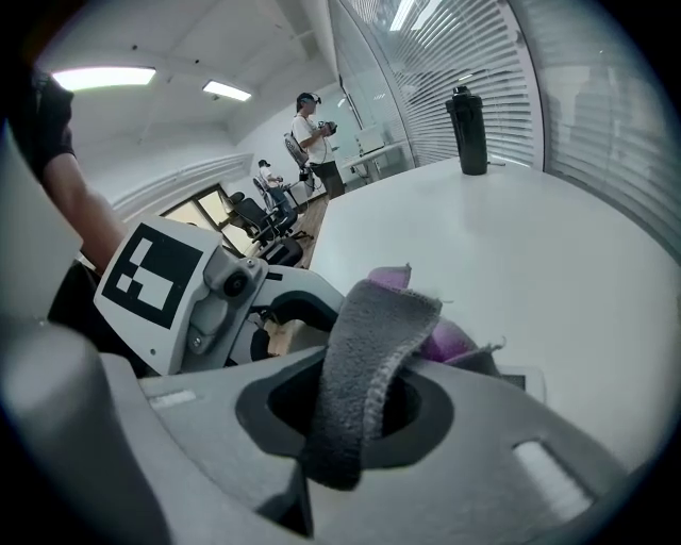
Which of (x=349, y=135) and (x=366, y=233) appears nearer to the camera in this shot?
(x=366, y=233)

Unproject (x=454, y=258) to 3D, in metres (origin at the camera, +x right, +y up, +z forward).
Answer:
(0.137, 0.013, 0.173)

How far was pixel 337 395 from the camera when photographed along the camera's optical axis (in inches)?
2.82

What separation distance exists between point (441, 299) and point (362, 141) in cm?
203.9

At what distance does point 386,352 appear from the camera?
78mm

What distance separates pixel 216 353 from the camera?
3.27 inches

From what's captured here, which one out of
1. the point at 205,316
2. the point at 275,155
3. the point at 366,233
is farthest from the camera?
the point at 275,155

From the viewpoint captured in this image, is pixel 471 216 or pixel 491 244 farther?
pixel 471 216

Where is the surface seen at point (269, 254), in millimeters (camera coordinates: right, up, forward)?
(-512, 97, 1069)

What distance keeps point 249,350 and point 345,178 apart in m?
3.535

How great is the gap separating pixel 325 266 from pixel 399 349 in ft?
0.697

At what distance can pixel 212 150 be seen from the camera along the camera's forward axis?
8.322ft

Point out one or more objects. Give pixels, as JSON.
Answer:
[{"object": "grey cloth", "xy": [371, 319]}]

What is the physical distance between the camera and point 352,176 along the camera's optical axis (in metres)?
2.950

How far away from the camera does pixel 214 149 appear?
8.502ft

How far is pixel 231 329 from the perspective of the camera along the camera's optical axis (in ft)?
0.310

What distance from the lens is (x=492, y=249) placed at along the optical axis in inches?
6.07

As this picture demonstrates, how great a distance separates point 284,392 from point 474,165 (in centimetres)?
51.6
